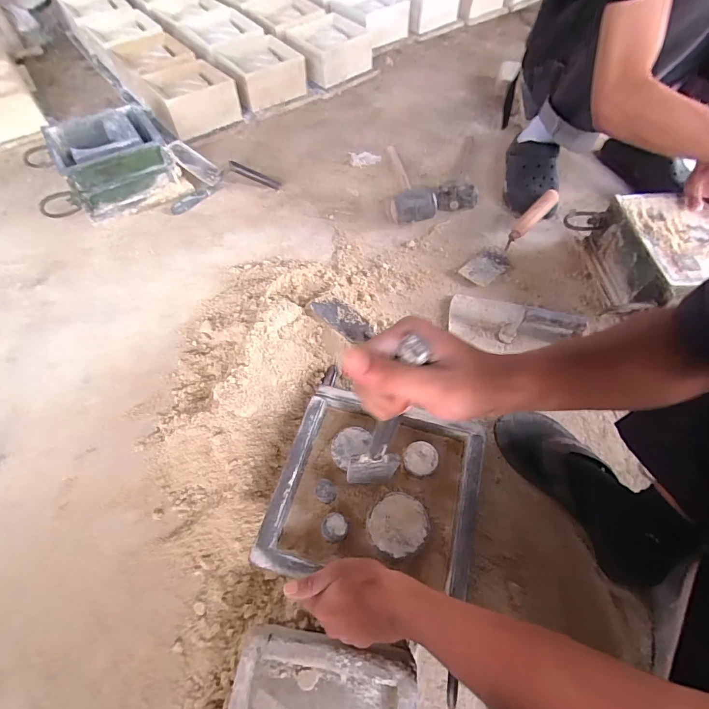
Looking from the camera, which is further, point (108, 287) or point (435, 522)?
point (108, 287)

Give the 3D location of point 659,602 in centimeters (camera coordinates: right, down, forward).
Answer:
(39.7, 32.3, 49.6)

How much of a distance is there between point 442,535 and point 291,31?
1358mm

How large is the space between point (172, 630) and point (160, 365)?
41.2 cm

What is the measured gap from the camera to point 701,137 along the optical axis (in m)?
0.619

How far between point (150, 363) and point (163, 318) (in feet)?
0.332

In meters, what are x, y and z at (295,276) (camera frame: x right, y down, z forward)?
(-0.119, -0.158, 0.773)

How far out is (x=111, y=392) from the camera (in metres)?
0.670

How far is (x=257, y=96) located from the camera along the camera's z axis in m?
1.086

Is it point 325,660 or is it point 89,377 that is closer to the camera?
point 325,660

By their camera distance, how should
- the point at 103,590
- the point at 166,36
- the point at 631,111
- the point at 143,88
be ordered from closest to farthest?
the point at 103,590, the point at 631,111, the point at 143,88, the point at 166,36

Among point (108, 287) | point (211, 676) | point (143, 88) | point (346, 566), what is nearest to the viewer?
point (346, 566)

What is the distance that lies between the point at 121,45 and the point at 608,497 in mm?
1573

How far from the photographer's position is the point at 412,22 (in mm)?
1386

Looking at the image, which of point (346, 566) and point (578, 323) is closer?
point (346, 566)

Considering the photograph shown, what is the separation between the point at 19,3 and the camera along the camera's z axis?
117.5 cm

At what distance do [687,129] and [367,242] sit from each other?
1.916 ft

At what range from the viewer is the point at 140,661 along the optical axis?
49.0 centimetres

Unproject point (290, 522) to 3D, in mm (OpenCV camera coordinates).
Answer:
(-80, 213, 482)

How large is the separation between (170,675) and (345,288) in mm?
653

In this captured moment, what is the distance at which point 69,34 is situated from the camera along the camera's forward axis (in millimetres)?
1264

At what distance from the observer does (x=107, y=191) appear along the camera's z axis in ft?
2.693

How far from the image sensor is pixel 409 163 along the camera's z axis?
3.289ft
